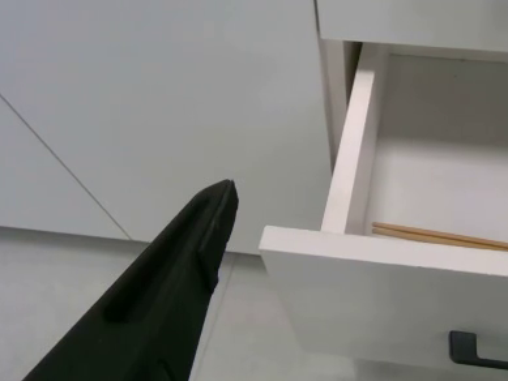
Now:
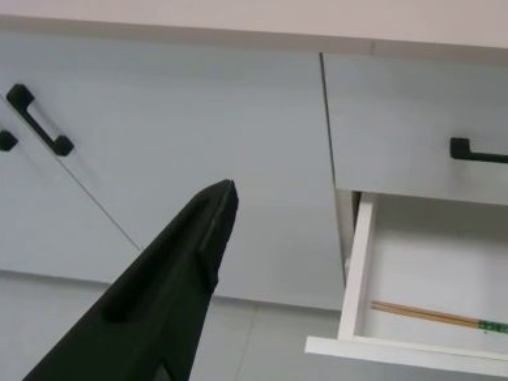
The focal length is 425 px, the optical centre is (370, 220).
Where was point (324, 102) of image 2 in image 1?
out of view
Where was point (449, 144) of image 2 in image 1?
out of view
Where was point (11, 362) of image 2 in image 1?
out of view
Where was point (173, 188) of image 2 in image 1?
[66, 3]
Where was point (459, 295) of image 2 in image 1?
[492, 215]
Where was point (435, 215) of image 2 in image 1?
[457, 123]
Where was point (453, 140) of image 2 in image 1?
out of view
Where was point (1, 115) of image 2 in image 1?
out of view
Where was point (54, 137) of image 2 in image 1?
out of view
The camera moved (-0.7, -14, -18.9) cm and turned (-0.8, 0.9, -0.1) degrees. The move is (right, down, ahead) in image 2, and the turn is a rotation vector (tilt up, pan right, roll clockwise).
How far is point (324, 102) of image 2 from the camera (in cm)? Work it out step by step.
Match in image 1: out of view, so can't triangulate
Depth ≈ 39.3 cm
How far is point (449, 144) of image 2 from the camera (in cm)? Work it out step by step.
Match in image 1: out of view, so can't triangulate
Depth ≈ 42.8 cm
